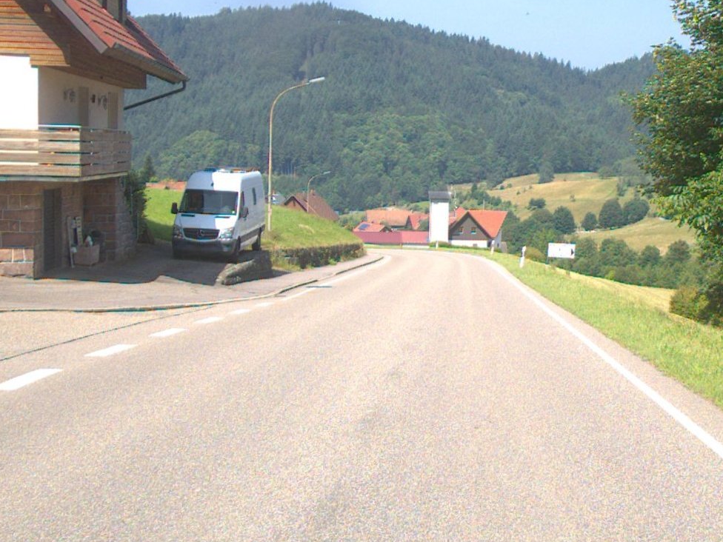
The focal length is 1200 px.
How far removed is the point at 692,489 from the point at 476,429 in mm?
2387

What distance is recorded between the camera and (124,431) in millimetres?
9501

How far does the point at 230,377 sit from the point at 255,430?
11.0 feet

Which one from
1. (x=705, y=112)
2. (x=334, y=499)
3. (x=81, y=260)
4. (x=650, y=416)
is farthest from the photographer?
(x=81, y=260)

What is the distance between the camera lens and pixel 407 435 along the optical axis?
29.9ft

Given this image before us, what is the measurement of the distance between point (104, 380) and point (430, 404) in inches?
138

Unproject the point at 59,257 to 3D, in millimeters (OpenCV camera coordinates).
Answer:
(-7821, -352, 32165)

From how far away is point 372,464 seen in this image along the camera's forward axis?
802cm

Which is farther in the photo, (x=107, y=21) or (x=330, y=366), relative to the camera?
(x=107, y=21)

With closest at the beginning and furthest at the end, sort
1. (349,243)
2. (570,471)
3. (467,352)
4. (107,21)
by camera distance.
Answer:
1. (570,471)
2. (467,352)
3. (107,21)
4. (349,243)

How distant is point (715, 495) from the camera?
7037 millimetres

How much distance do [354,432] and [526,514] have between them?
9.31 ft

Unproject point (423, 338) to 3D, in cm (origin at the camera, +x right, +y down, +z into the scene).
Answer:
(92, 96, 1774)

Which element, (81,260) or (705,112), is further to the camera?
(81,260)

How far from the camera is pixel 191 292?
29191 mm

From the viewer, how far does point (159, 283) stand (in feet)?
100

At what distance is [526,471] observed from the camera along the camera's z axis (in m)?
7.79

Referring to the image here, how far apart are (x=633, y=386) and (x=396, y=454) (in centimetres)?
465

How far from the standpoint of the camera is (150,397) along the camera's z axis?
11.3m

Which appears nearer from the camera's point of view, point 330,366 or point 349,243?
point 330,366

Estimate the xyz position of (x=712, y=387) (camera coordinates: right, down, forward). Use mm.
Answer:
(3559, 1132, 11880)

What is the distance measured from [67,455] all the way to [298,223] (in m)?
53.6

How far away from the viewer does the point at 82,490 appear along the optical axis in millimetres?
7404
